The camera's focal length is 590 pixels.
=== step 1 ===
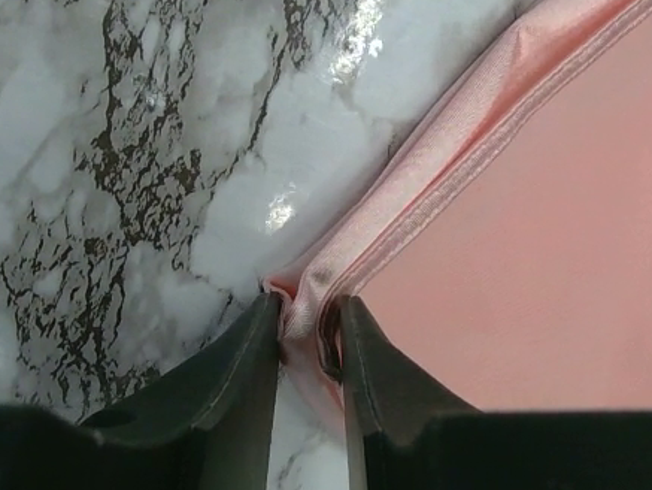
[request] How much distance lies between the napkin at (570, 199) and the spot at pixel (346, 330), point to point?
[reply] approximately 4.0 inches
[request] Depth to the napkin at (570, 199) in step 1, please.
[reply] approximately 7.1 inches
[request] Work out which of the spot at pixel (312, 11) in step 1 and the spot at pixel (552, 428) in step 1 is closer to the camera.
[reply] the spot at pixel (552, 428) in step 1
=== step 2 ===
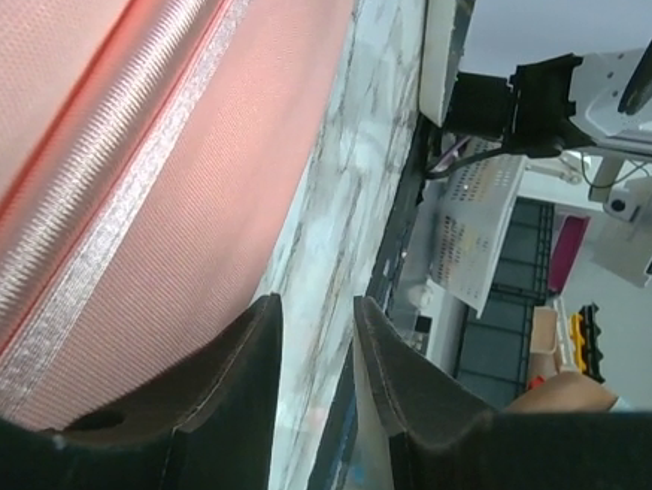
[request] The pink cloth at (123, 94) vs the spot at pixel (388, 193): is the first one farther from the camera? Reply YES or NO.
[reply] NO
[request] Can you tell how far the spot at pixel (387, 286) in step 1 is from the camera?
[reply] approximately 6.5 inches
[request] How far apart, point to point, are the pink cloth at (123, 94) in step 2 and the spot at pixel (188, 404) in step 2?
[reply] approximately 1.8 inches
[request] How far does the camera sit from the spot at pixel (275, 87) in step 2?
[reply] approximately 5.6 inches
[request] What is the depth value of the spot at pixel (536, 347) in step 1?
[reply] approximately 7.6 inches
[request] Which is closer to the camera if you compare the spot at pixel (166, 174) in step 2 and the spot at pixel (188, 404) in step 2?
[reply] the spot at pixel (188, 404) in step 2
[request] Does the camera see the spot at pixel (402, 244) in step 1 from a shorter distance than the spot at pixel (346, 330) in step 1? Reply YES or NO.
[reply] NO
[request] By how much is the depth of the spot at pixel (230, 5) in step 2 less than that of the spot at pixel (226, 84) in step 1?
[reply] 1.1 inches
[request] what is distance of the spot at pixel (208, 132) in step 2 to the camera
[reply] approximately 4.5 inches
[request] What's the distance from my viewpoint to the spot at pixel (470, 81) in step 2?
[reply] approximately 22.4 inches
